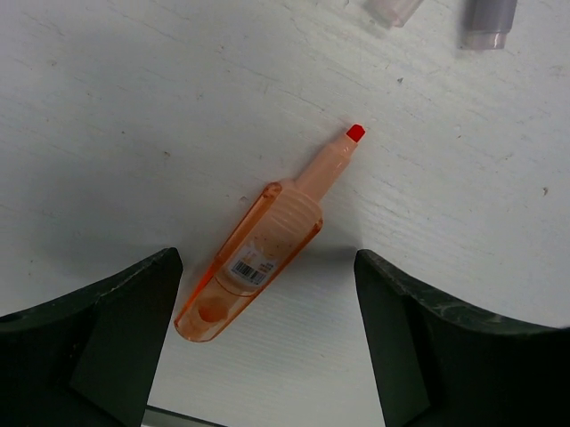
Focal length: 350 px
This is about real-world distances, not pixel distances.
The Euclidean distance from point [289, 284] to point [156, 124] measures 8.7 cm.
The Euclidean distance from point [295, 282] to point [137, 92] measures 10.0 cm.
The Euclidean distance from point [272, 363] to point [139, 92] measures 14.0 cm.
